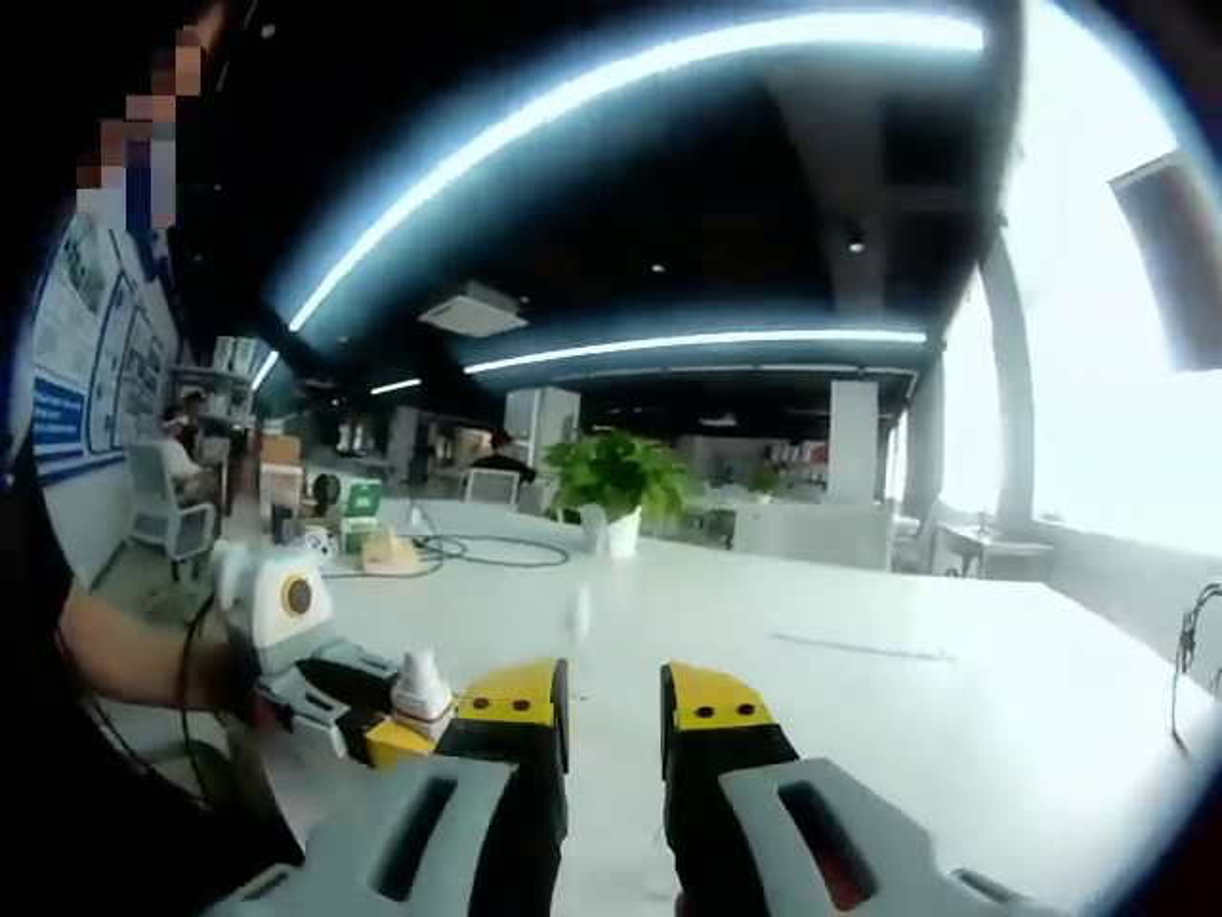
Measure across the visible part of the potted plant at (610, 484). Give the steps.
Actual size ≈ 25.1 cm
Opposite edges: (580, 511), (657, 443)
Size in pixels = √((657 - 580)² + (511 - 443)²) = 103 px
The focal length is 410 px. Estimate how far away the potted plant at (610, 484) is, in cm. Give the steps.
Distance from the camera = focal length · actual size / size in pixels = 410 · 25.1 / 103 = 99.9 cm
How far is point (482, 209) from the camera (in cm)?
235.4
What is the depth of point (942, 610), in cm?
60.3
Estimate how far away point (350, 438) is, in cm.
486.6
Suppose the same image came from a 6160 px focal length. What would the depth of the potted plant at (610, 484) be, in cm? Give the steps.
Distance from the camera = focal length · actual size / size in pixels = 6160 · 25.1 / 103 = 1501.1 cm
